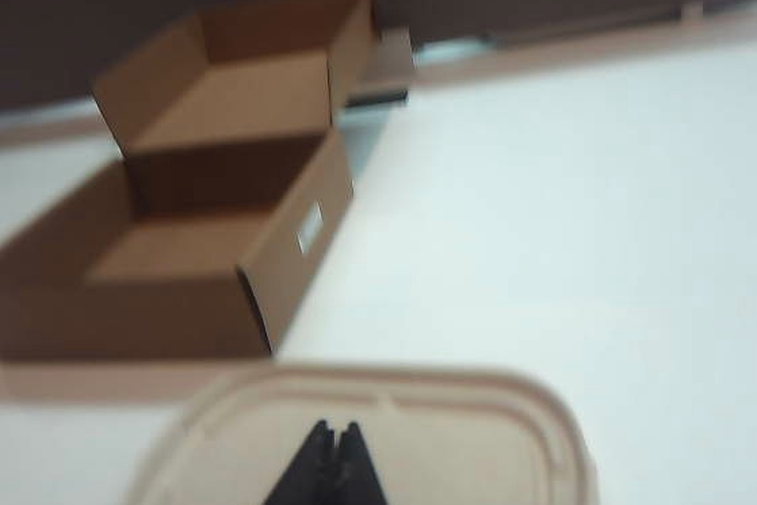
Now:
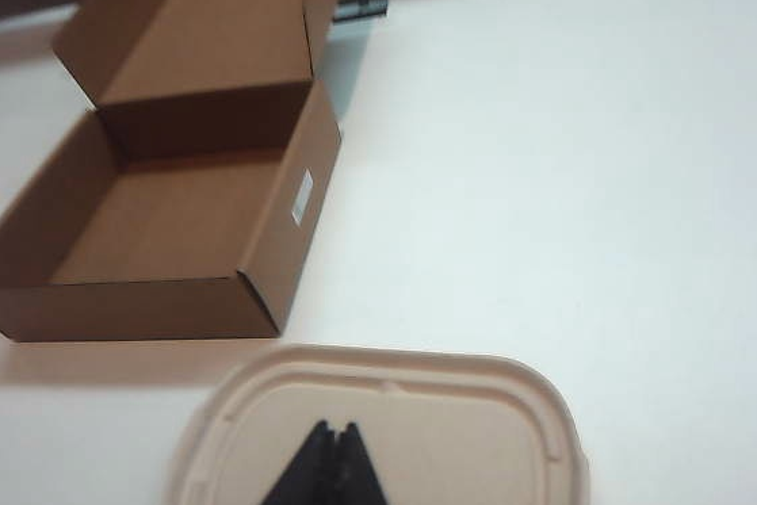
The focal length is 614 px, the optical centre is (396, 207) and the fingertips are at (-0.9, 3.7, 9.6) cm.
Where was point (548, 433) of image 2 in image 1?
[552, 444]
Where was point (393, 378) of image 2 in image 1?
[392, 393]
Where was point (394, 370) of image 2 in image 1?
[394, 385]
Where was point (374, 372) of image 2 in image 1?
[372, 387]
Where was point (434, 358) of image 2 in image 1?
[435, 372]
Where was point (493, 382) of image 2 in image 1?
[495, 396]
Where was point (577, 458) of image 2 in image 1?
[584, 464]
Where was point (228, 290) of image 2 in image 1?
[226, 293]
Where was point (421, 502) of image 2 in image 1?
out of view
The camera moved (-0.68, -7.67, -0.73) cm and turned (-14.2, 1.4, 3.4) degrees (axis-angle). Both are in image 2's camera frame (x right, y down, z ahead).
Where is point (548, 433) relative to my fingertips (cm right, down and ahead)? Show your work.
In image 1: (552, 444)
Lens distortion: small
With the camera's turn undone = (552, 444) rotated by (14.2, -1.4, -3.4) degrees = (536, 272)
Parallax in y = 272 - 433 = -161 px
Pixels from centre = 272 - 207 = 65 px
Depth = (focal length * move down - pixels from centre * move ahead) / parallax = (614 * (-7.67) - 65 * (-0.73)) / (-161) = (-4709.38 - (-47.45)) / (-161) = -4661.93 / (-161) = 29.0 cm
Right of the camera = (x - centre x) * depth / focal length = (548 - 396) * 29.0 / 614 = 7.2 cm
Down from the camera = (y - centre y) * depth / focal length = (433 - 207) * 29.0 / 614 = 10.7 cm
Offset = (right, down, depth) - fingertips = (7.2, 10.7, 29.0) - (-0.9, 3.7, 9.6) = (8.1, 7.0, 19.4) cm
Would the fingertips close on that exact spot? no
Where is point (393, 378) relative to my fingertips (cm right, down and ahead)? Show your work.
In image 1: (392, 393)
Lens distortion: small
With the camera's turn undone = (392, 393) rotated by (14.2, -1.4, -3.4) degrees = (384, 236)
Parallax in y = 236 - 378 = -142 px
Pixels from centre = 236 - 207 = 29 px
Depth = (focal length * move down - pixels from centre * move ahead) / parallax = (614 * (-7.67) - 29 * (-0.73)) / (-142) = (-4709.38 - (-21.17)) / (-142) = -4688.21 / (-142) = 33.0 cm
Right of the camera = (x - centre x) * depth / focal length = (393 - 396) * 33.0 / 614 = -0.2 cm
Down from the camera = (y - centre y) * depth / focal length = (378 - 207) * 33.0 / 614 = 9.2 cm
Offset = (right, down, depth) - fingertips = (-0.2, 9.2, 33.0) - (-0.9, 3.7, 9.6) = (0.7, 5.5, 23.4) cm
Would the fingertips close on that exact spot? no
